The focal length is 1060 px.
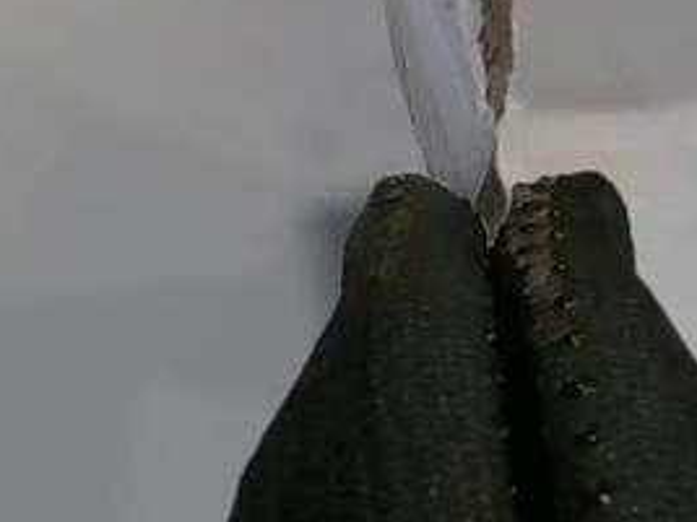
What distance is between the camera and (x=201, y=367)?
0.157m

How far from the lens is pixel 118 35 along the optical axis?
0.230 m

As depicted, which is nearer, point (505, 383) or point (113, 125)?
point (505, 383)

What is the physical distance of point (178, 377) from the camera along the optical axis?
0.508 feet

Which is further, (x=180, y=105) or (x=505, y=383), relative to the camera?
(x=180, y=105)

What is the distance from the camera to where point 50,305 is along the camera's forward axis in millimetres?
163

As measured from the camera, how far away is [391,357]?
0.067 m

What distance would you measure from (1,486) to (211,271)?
0.051m

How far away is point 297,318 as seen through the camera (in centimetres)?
16.9

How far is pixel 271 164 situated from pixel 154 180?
0.023m

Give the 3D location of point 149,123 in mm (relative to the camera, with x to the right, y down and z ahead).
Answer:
(-39, -27, 206)

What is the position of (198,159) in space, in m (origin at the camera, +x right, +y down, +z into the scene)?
(-0.028, -0.019, 0.198)

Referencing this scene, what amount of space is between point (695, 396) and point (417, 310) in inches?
0.73

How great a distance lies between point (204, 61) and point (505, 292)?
16.0 centimetres

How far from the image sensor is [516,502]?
6.7 cm

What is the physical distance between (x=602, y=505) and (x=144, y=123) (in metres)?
0.159

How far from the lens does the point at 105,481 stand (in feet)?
0.456

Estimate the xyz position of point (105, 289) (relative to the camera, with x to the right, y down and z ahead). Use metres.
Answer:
(-0.038, 0.004, 0.167)

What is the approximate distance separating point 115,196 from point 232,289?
0.100ft

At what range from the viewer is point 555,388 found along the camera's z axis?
0.224ft

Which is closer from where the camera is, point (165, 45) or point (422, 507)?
point (422, 507)
